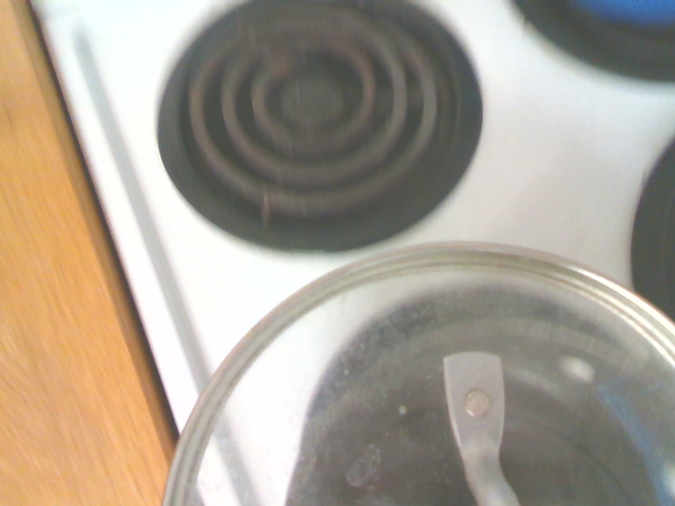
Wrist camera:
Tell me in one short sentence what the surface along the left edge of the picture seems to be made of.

It seems to be made of wood.

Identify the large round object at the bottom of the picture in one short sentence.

It is a clear glass lid with a metal rim and handle.

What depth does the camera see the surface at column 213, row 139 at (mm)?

356

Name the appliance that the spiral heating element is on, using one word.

Stove

